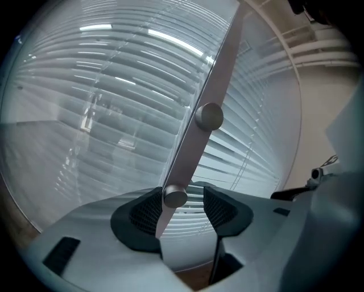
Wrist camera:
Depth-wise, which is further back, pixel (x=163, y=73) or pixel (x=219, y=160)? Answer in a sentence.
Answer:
It would be pixel (x=219, y=160).
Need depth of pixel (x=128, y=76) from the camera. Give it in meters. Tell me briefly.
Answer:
Somewhere near 0.095 metres.
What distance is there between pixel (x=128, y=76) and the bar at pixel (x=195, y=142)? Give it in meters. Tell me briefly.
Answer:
Just about 0.139 metres.
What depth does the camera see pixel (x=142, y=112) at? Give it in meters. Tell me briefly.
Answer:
Maybe 0.113 metres.
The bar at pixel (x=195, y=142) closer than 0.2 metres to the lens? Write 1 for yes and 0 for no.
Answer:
1
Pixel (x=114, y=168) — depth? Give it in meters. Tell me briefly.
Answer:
Maybe 0.113 metres.
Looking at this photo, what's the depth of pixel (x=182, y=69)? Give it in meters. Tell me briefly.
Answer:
Somewhere near 0.115 metres.
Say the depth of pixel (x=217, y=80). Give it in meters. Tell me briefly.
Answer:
0.095 metres.
